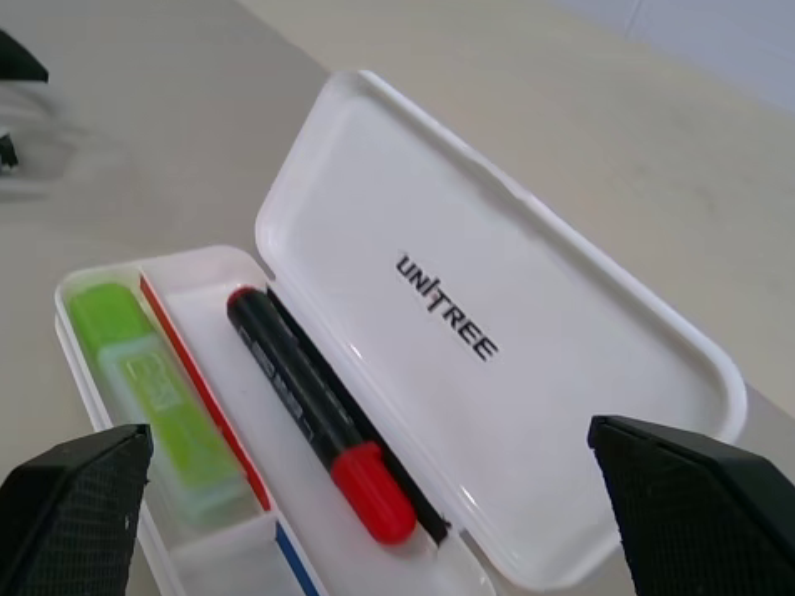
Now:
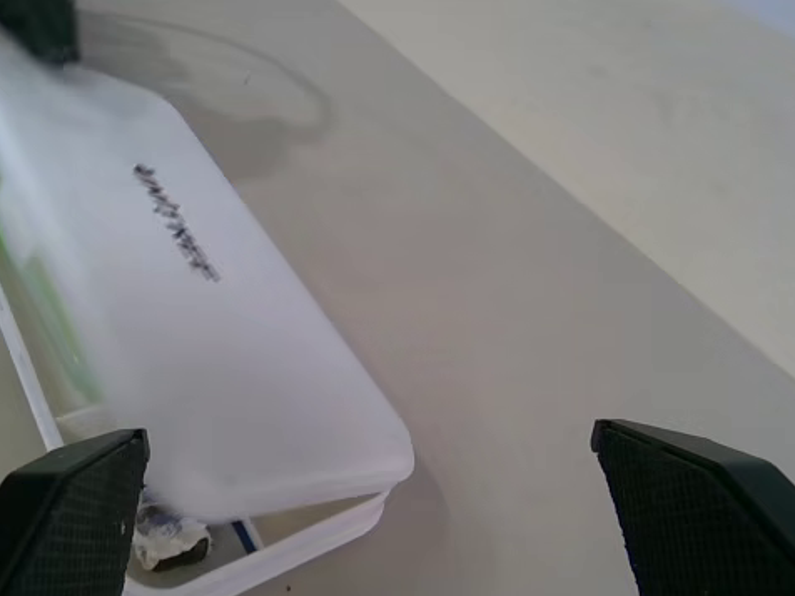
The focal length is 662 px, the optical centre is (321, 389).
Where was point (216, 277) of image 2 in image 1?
moved
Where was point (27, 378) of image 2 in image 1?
hidden
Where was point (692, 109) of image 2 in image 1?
[735, 208]
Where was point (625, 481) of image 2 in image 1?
on the gripper
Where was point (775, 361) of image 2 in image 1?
out of view
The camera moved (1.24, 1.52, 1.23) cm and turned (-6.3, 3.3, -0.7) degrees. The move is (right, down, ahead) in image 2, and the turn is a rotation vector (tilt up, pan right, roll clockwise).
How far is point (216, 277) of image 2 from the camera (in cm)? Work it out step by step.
In image 1: it moved, so can't triangulate
Estimated depth ≈ 18.2 cm
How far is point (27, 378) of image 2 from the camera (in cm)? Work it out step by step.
In image 1: hidden, so can't triangulate
Estimated depth ≈ 17.3 cm
